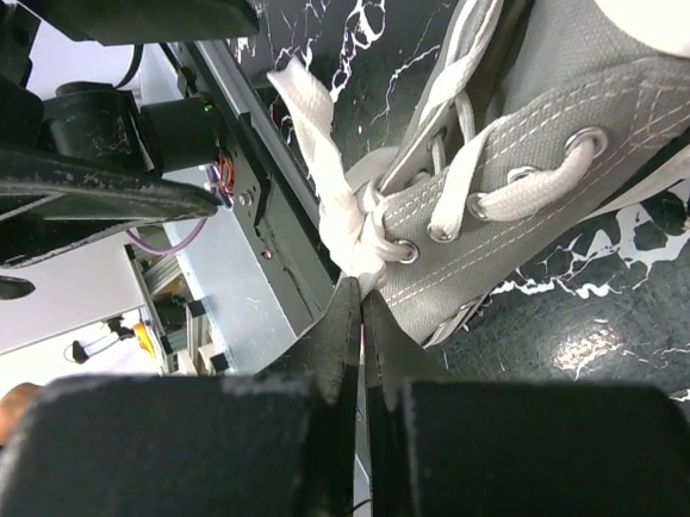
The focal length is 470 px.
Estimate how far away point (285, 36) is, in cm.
30.2
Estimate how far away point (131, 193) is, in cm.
11.8
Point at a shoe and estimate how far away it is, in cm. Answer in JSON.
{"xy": [547, 105], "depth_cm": 10.1}
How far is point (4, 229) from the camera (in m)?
0.144
